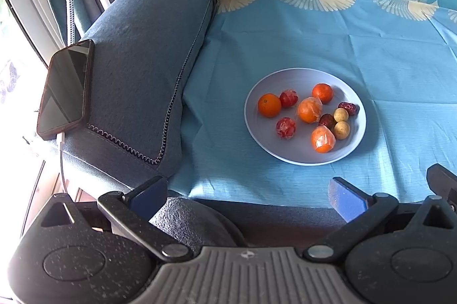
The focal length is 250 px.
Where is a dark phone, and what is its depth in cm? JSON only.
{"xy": [63, 109], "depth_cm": 22.7}
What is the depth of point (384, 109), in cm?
39.8
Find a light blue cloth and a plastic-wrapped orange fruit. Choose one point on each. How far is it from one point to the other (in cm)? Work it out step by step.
Light blue cloth: pixel (440, 90), depth ~ 41.6 cm
Plastic-wrapped orange fruit: pixel (309, 109), depth ~ 36.8 cm
Offset across the image ~ 32.5 cm
Depth offset = 41.6 - 36.8 = 4.8 cm
Straight-line distance = sqrt(offset across the image**2 + depth offset**2) = sqrt(32.5**2 + 4.8**2) = 32.9 cm
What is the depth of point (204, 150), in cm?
35.7
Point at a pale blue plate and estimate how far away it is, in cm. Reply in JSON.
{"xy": [294, 151], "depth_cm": 35.5}
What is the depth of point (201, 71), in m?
0.48
